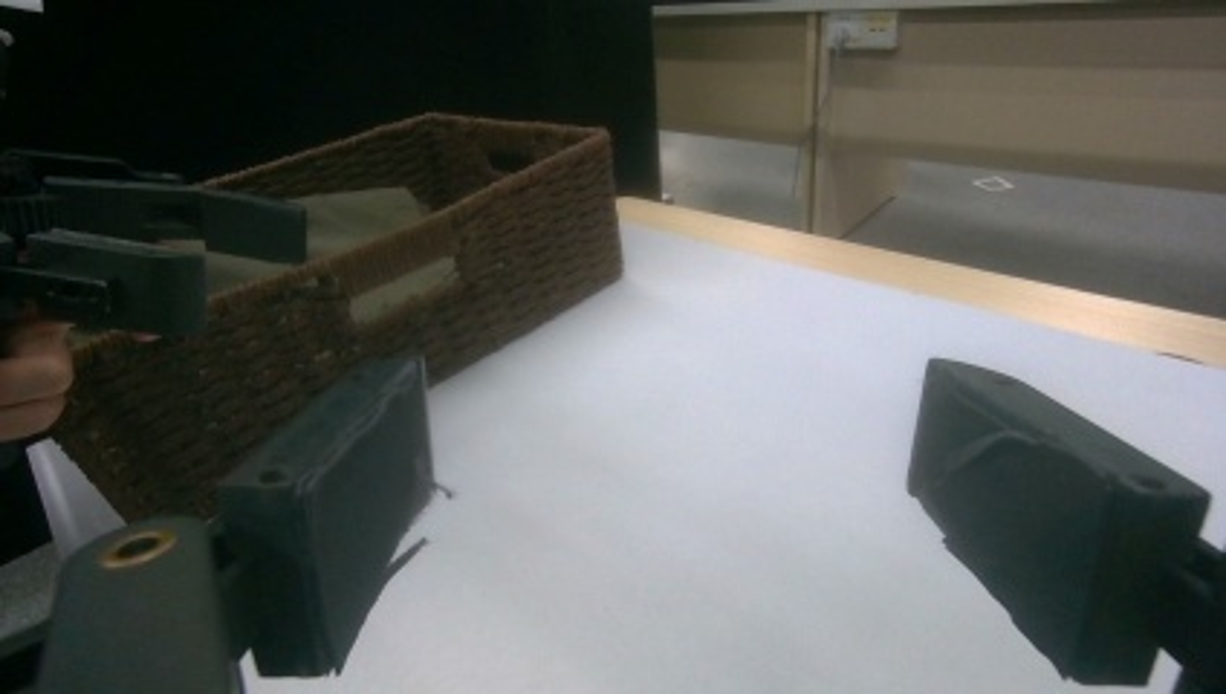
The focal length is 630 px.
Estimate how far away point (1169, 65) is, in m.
1.191
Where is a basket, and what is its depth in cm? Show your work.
Pixel: (435, 247)
Edges: (60, 424), (605, 131)
Apparent size = √((605 - 60)² + (424 - 131)²) = 619 px
True size ≈ 36.9 cm
Distance from the camera = focal length × true size / apparent size = 630 × 36.9 / 619 = 37.6 cm
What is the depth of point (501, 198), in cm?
42.2
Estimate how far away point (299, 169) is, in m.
0.564
